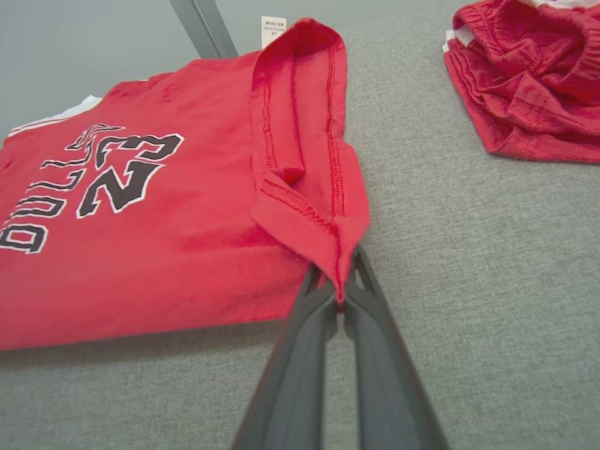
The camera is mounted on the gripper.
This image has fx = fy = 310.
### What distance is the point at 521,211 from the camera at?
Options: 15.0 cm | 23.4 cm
15.0 cm

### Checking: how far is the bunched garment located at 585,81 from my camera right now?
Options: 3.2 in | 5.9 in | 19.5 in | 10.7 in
5.9 in

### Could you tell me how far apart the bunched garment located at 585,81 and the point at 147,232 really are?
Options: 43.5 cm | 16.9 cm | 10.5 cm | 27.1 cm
27.1 cm

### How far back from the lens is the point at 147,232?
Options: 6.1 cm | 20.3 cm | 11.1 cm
20.3 cm

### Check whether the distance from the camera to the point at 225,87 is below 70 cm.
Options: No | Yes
Yes

